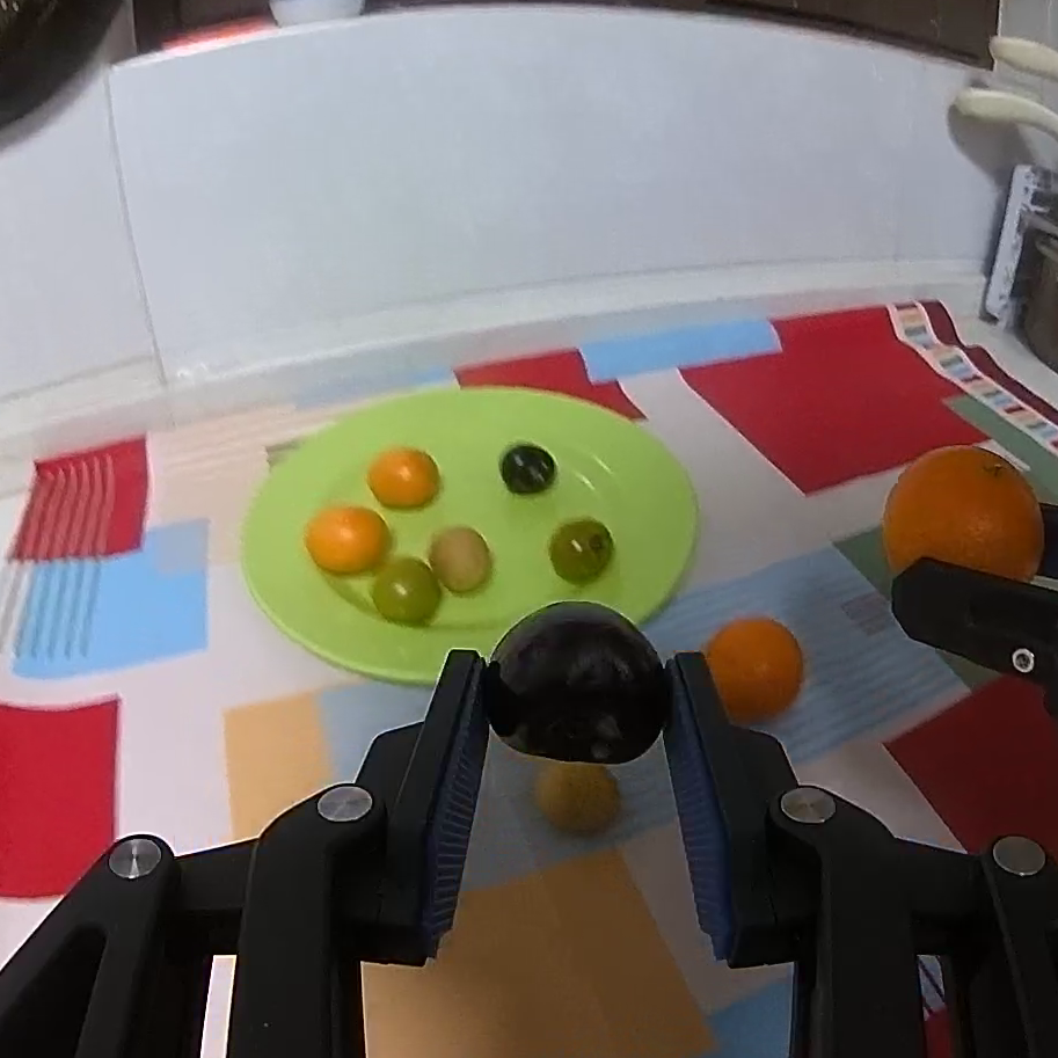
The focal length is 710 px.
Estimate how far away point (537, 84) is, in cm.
38.3
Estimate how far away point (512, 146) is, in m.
0.40
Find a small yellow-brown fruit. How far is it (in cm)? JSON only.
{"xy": [575, 797], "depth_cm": 21.3}
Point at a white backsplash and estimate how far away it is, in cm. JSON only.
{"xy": [526, 191], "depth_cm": 42.3}
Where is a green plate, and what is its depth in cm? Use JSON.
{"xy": [642, 446], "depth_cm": 37.9}
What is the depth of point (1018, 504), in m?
0.14
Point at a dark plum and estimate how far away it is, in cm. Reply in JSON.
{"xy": [581, 685], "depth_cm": 10.4}
